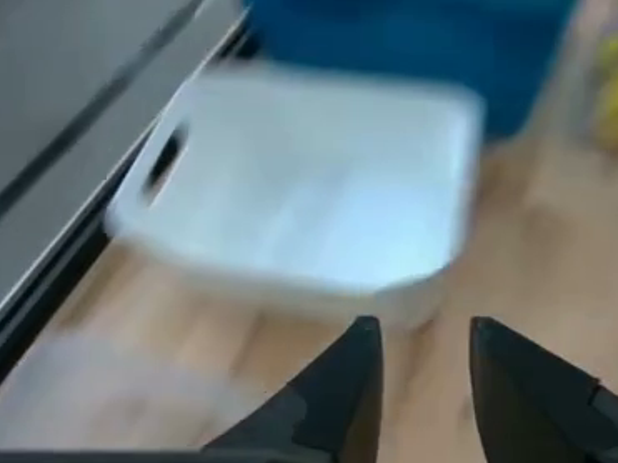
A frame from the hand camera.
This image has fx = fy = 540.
Is the surface at (378, 367) set back farther from the camera than the surface at (57, 142)?
1) Yes
2) No
2) No
Is the surface at (55, 134) set back farther from the camera than the surface at (247, 204)?
1) No
2) Yes
2) Yes
Is the surface at (403, 157) set back farther from the camera than the surface at (254, 10)?
1) Yes
2) No
2) No
What depth would a depth sensor at the camera report for the surface at (583, 40)?
1) 30.1 inches
2) 11.1 inches
3) 18.2 inches
4) 49.6 inches
3) 18.2 inches
Judging from the image, how far is the surface at (403, 157) from the surface at (378, 367)?
1) 21.7 inches
2) 3.7 inches
3) 6.6 inches
4) 12.0 inches
4) 12.0 inches
